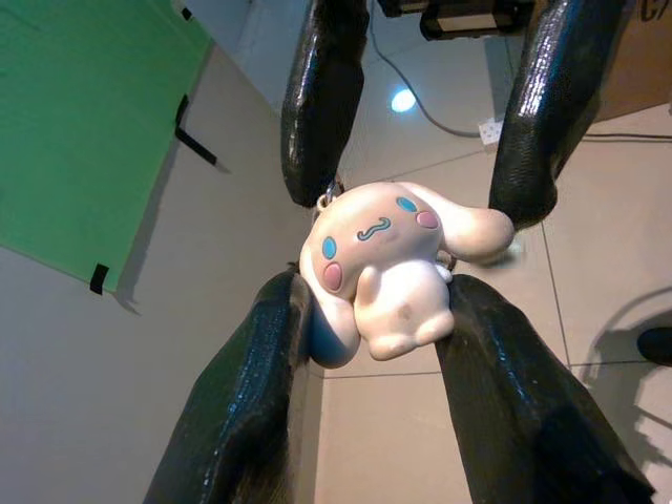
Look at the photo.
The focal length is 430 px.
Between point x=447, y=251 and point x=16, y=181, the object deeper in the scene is point x=16, y=181.
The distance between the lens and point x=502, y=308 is 7.9 centimeters.
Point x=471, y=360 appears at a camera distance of 7.7 centimeters.
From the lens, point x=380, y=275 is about 9.1 centimeters away.
